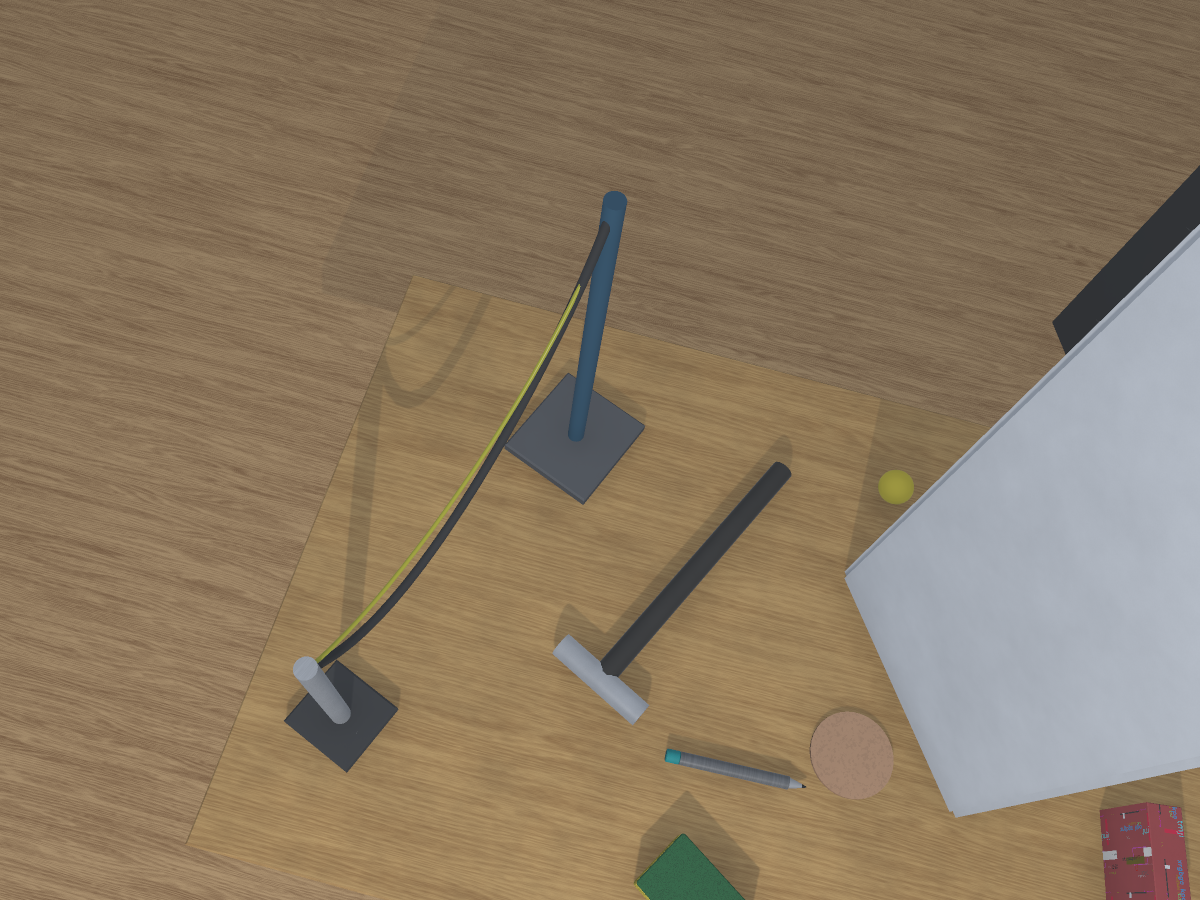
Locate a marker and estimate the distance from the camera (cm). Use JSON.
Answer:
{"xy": [731, 769], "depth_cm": 101.7}

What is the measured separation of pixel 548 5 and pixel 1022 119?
1.270 meters

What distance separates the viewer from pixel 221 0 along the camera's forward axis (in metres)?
2.534

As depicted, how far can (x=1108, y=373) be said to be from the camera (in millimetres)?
653

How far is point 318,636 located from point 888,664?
60.3cm

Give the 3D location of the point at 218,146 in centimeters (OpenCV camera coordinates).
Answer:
(-88.8, -70.6, 234.6)

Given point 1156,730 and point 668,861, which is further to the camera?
point 668,861

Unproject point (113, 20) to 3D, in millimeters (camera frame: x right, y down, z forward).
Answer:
(-1194, -1054, 2474)

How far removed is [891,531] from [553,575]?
358 millimetres

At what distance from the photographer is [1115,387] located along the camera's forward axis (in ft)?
2.135

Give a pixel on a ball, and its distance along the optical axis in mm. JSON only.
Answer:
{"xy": [896, 487], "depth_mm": 1140}

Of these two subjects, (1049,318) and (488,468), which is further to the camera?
(1049,318)

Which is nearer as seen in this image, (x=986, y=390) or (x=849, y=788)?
(x=849, y=788)

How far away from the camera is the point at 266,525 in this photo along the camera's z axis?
6.490ft

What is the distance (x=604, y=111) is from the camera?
250.1 centimetres

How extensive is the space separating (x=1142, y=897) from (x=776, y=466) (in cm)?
54.8

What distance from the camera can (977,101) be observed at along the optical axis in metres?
2.634

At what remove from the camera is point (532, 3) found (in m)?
2.631

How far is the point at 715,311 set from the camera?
2285mm
